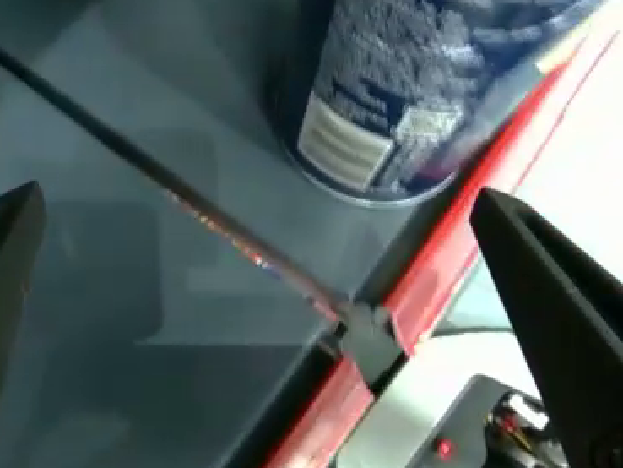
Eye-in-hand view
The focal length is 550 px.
Operator: What depth would a depth sensor at the camera report for the can near [443, 53], in centimetres? Reply in plain English.
Robot: The camera is separated from the can near [443, 53] by 11.9 centimeters.
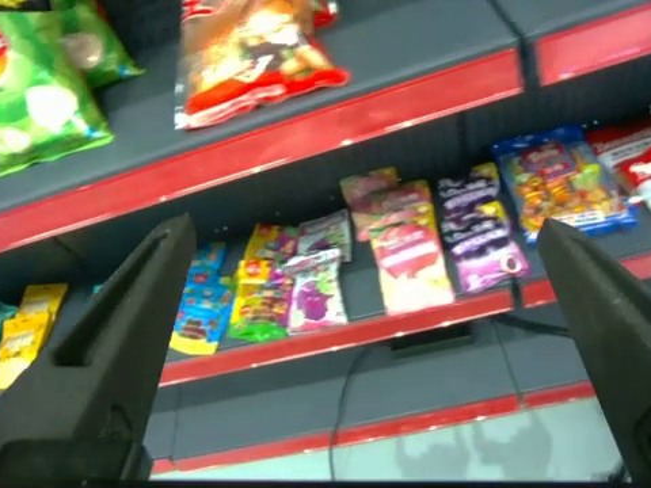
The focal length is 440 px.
Operator: What depth would a depth sensor at the camera report for the spot at [258, 281], in centimetres? Reply in plain English.
Robot: The camera is separated from the spot at [258, 281] by 85.5 centimeters.
